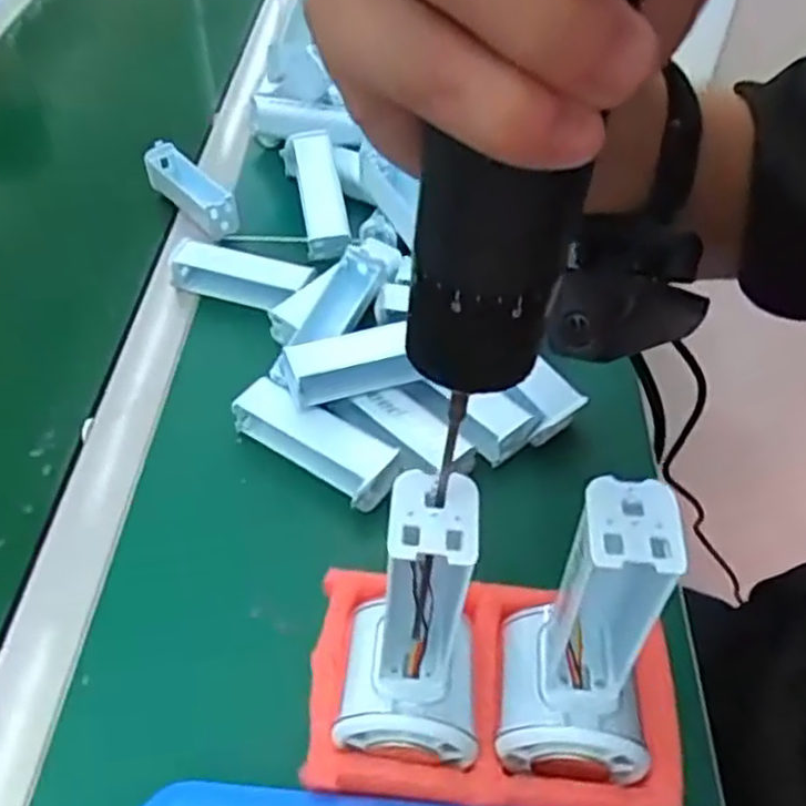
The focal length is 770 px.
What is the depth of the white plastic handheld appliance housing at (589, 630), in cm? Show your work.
Edges: (614, 477), (560, 773)
True size ≈ 10.4 cm
Size in the image = √((614 − 560)² + (773 − 477)²) = 301 px
Depth = focal length × true size / size in the image = 770 × 10.4 / 301 = 26.6 cm
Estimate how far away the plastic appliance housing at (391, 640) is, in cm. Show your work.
Edges: (453, 472), (408, 755)
True size ≈ 10.2 cm
Size in the image = √((453 − 408)² + (755 − 472)²) = 287 px
Depth = focal length × true size / size in the image = 770 × 10.2 / 287 = 27.4 cm
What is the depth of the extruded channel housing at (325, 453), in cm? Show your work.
Edges: (234, 400), (390, 487)
True size ≈ 10.3 cm
Size in the image = √((390 − 234)² + (487 − 400)²) = 179 px
Depth = focal length × true size / size in the image = 770 × 10.3 / 179 = 44.3 cm
